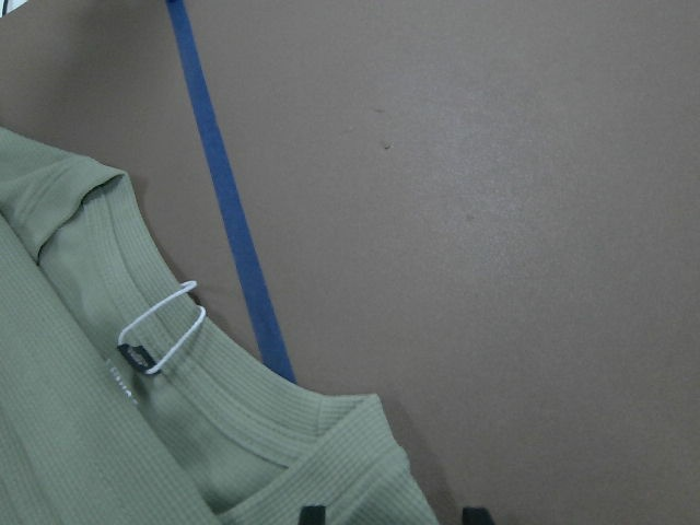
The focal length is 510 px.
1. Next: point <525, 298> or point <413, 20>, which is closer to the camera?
point <525, 298>
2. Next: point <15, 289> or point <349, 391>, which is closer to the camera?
point <349, 391>
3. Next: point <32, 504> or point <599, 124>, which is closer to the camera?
point <32, 504>
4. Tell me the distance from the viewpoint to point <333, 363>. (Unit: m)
0.185 meters
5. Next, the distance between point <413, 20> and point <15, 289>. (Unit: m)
0.221 meters
